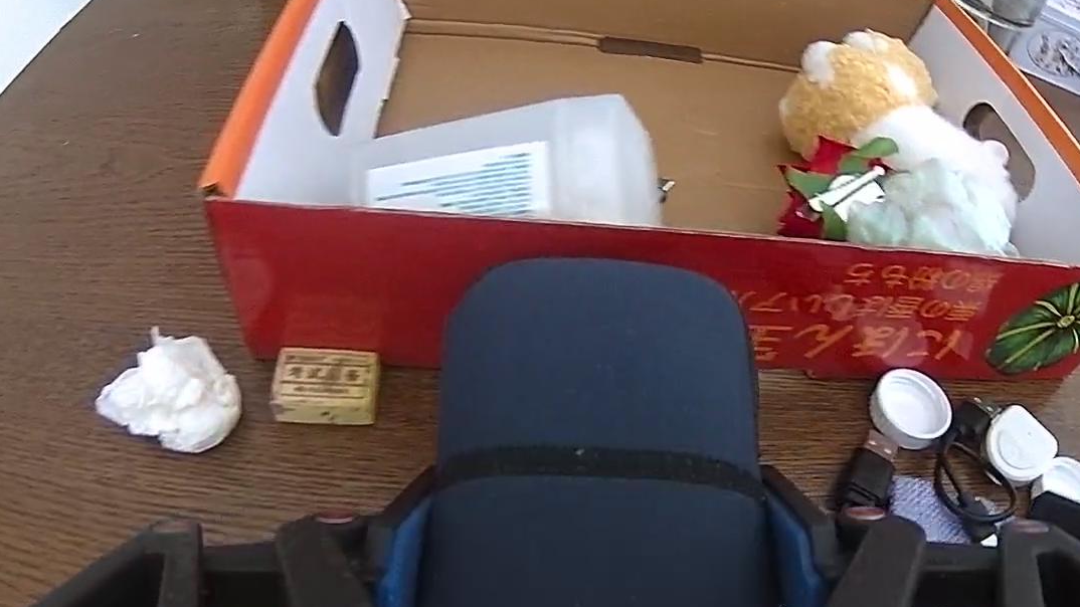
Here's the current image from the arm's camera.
> Considering only horizontal position, should the pale cloth at (x=922, y=217) be moved right or left to be centred in the frame?
left
> The pale cloth at (x=922, y=217) doesn't move. Which way, right or left, does the dark blue zip case at (x=600, y=428) need to travel in the image to reach it?
right
> If someone slid the small tan packet over to the plush toy, would it travel up or down in the frame?
up
> camera-relative depth of the plush toy versus the plastic jug: closer or farther?
farther
